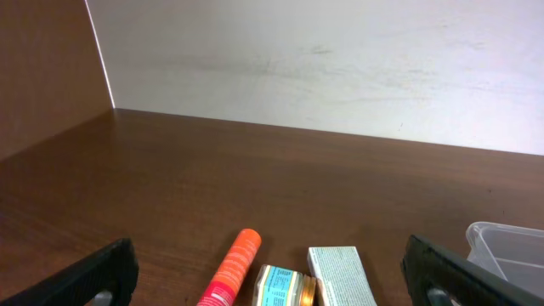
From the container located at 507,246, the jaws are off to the left as seen in the photo.
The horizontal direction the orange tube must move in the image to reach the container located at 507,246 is right.
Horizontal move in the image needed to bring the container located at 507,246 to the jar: left.
